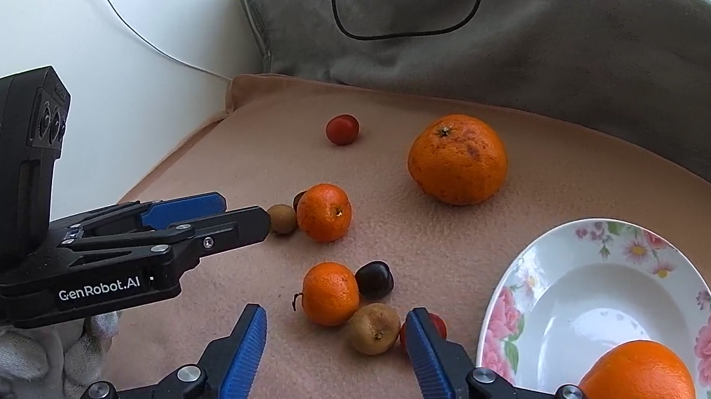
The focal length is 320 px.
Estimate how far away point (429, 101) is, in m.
0.308
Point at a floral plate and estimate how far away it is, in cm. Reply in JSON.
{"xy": [583, 298], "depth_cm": 14.2}
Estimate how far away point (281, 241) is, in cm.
24.6
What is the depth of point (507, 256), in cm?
18.6
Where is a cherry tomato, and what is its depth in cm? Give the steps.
Location: (342, 129)
Opposite edges: (325, 130), (360, 130)
Size in pixels = 360 − 325 = 35 px
Physical size ≈ 3.4 cm
Depth = focal length × physical size ÷ size in pixels = 320 × 3.4 ÷ 35 = 31.1 cm
